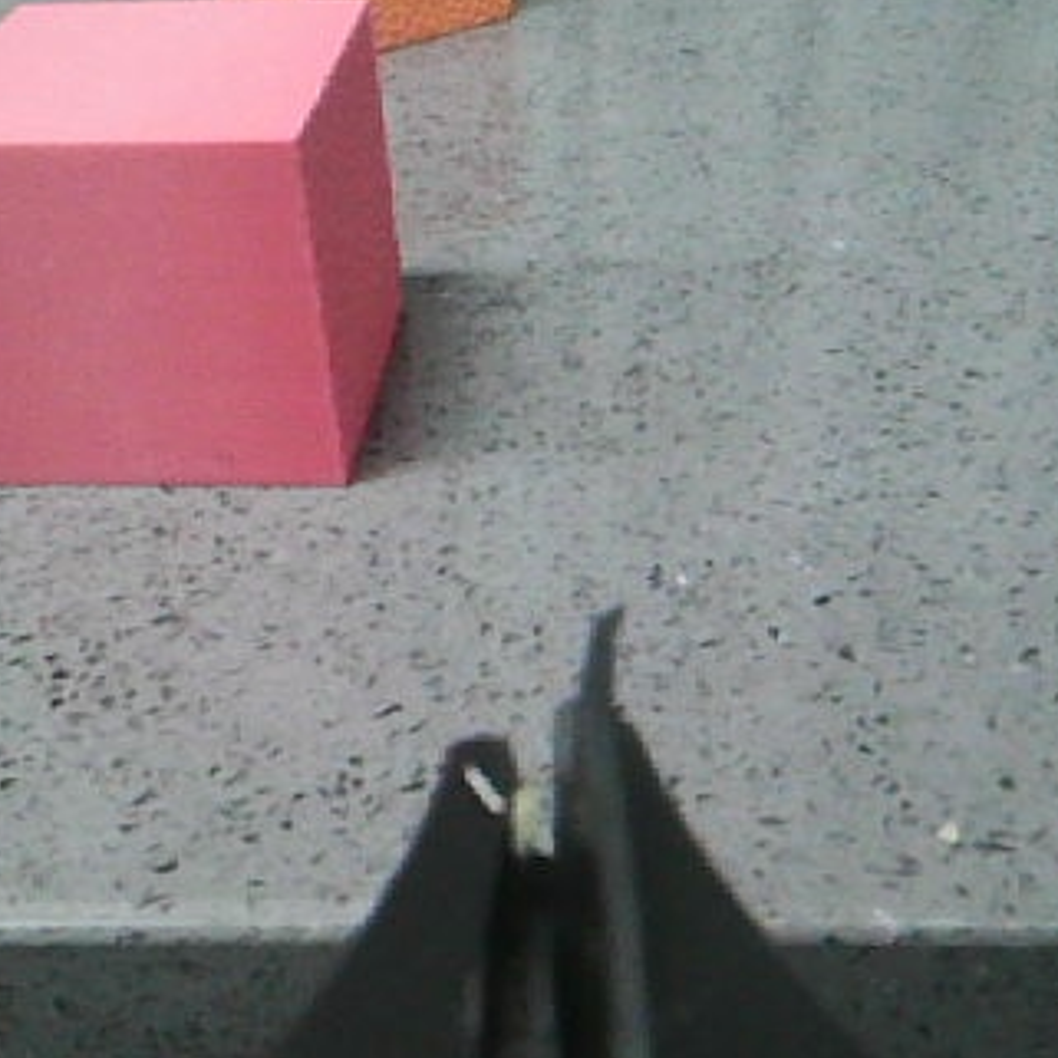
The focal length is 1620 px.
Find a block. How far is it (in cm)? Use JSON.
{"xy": [143, 189], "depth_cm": 23.4}
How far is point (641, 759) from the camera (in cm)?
10.8
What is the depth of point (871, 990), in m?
0.184
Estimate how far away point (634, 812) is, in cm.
9.9
